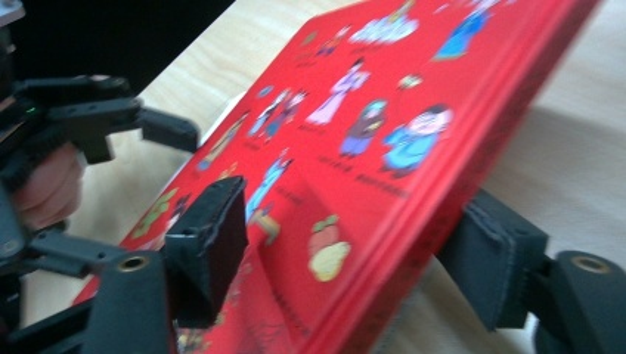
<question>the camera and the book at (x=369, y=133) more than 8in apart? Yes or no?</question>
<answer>No.</answer>
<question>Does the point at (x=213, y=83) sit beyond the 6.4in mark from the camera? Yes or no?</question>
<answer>Yes.</answer>
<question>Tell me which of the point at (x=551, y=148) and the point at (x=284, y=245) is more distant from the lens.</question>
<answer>point at (x=551, y=148)</answer>
